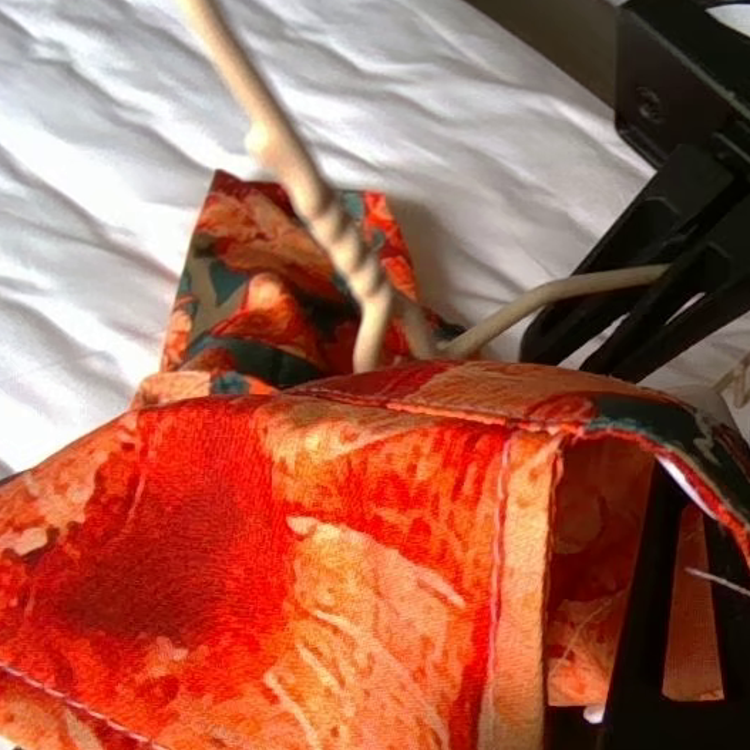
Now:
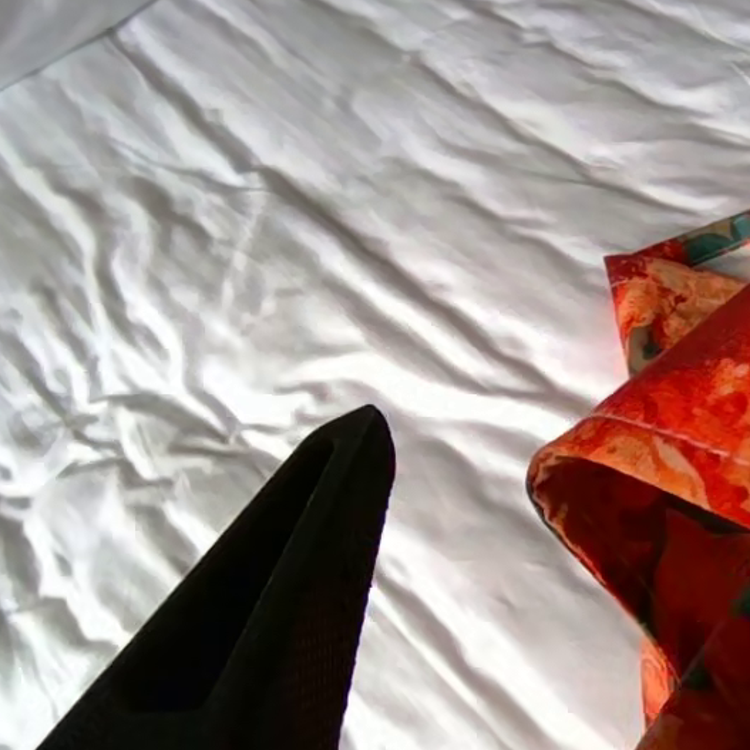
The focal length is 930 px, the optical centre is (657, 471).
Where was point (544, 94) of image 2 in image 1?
[55, 127]
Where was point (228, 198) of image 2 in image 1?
out of view
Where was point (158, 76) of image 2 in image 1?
out of view
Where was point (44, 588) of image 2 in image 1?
out of view
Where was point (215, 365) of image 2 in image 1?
out of view
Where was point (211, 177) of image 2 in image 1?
out of view
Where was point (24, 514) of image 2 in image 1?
out of view
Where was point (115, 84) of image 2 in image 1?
out of view
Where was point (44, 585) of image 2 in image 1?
out of view
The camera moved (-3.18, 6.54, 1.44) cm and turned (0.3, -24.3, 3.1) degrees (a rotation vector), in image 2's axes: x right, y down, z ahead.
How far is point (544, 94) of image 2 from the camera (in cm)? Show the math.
Same point in image 1: (55, 127)
Lens distortion: small
Without the rotation = (55, 127) rotated by (-0.3, 24.3, -3.1) degrees = (503, 203)
Parallax in y = 203 − 94 = 109 px
Pixels from centre = 203 − 471 = -268 px
Depth = (focal length × move down − pixels from centre × move ahead) / parallax = (930 × 6.54 − (-268) × 1.44) / 109 = (6082.2 − (-385.92)) / 109 = 6468.12 / 109 = 59.3 cm
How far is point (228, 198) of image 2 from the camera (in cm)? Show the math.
Same point in image 1: out of view, so can't triangulate
Depth by eye ≈ 58.9 cm
